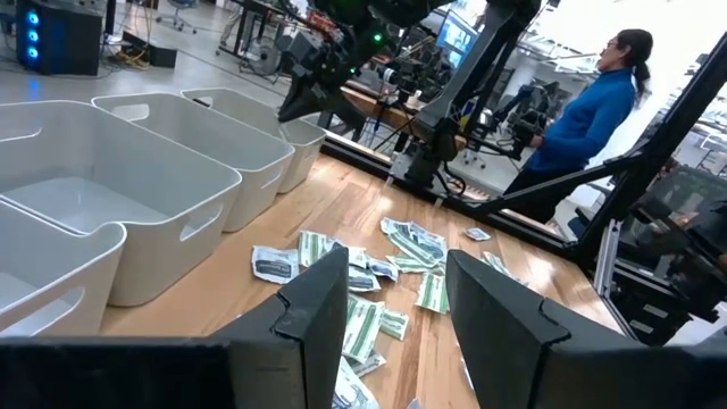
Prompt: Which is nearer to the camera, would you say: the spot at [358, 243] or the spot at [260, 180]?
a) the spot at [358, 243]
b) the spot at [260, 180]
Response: b

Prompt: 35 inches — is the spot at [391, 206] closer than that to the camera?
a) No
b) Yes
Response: b

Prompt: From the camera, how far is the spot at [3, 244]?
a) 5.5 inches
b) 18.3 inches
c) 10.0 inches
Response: c

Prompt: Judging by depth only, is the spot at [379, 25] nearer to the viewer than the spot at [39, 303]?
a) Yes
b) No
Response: b

